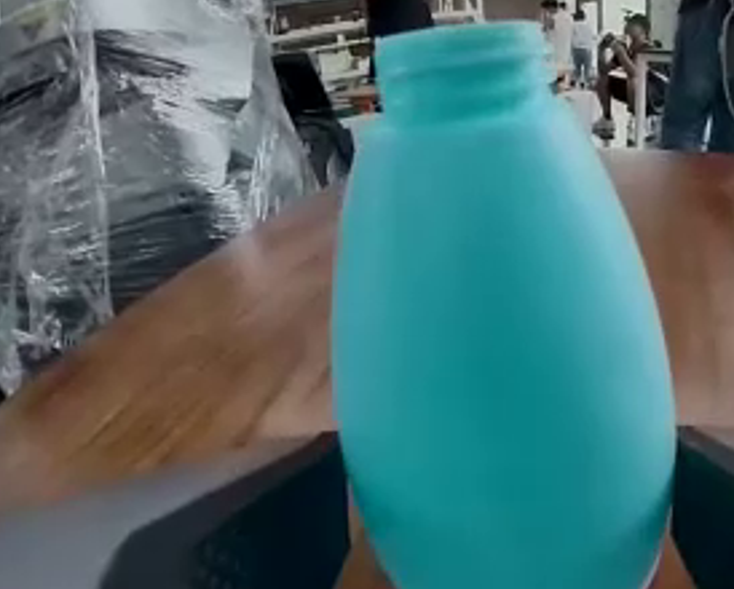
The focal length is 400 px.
Would the point at (646, 488) be more than 100 mm from the camera in this shot? Answer: No.
Which sits further from the lens, the point at (352, 579) or the point at (630, 258)? Answer: Comparing the point at (630, 258) with the point at (352, 579), the object at greater depth is the point at (352, 579).
Estimate the camera's range to the point at (253, 346). [mm] Answer: The depth of the point at (253, 346) is 253 mm.
